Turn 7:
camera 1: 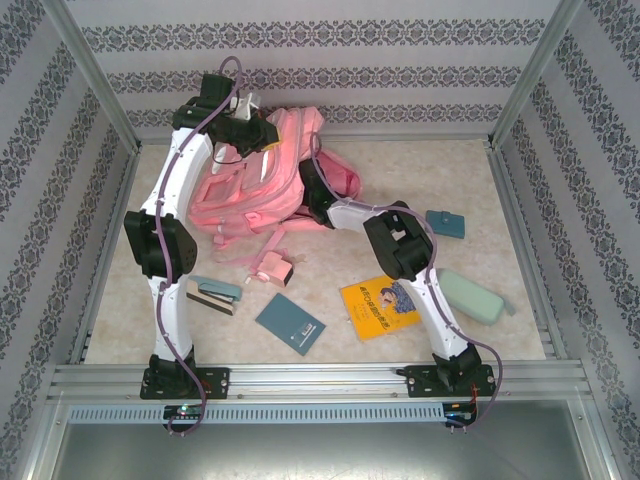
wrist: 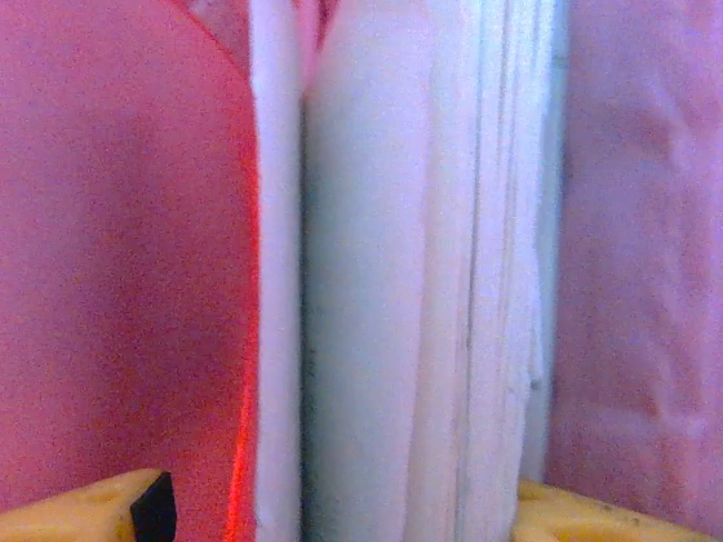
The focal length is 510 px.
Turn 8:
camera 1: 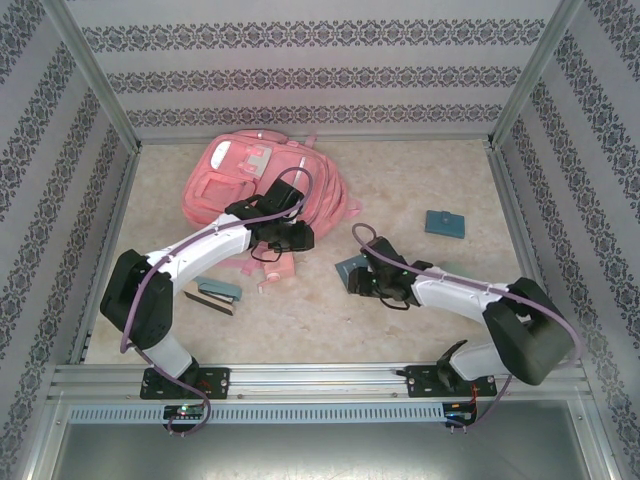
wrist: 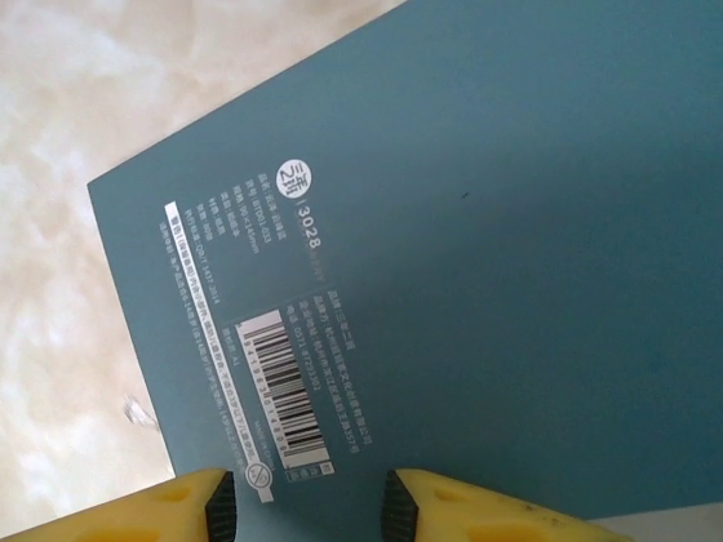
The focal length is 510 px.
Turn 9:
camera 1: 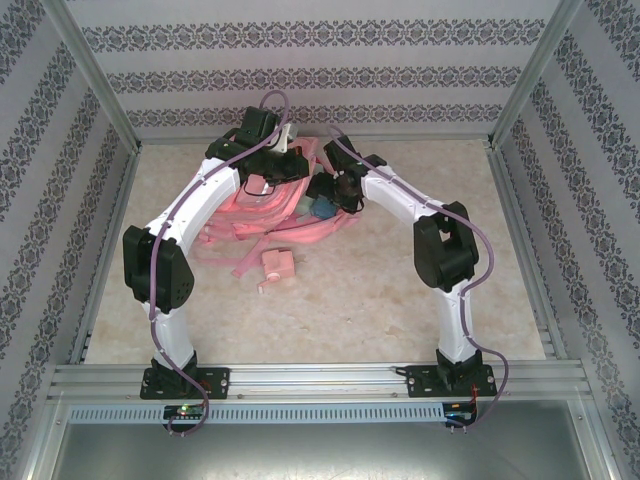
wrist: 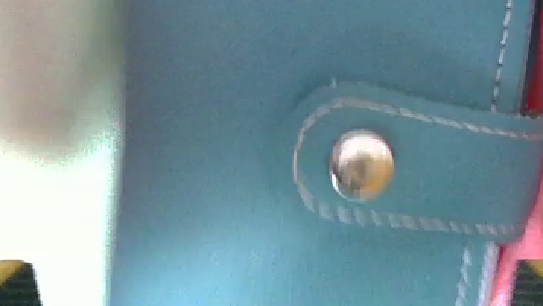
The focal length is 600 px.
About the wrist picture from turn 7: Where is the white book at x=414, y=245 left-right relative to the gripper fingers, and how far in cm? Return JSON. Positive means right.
{"right_cm": 1.3}
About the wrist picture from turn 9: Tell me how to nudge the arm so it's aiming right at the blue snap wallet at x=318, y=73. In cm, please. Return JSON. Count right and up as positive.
{"right_cm": 0.7, "up_cm": 2.9}
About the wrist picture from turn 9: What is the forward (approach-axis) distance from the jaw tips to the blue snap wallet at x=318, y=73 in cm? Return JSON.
{"result_cm": 1.8}
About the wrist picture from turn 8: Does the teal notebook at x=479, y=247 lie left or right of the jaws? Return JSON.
{"result": "right"}
